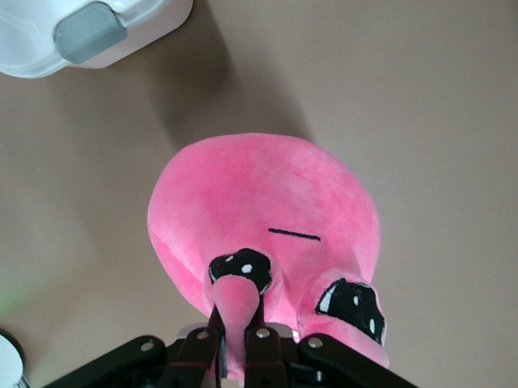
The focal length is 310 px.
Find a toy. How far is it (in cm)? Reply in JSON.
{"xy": [256, 214], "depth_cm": 19.5}
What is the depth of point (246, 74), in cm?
43.8
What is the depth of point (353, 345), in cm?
14.5
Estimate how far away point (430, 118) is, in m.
0.43
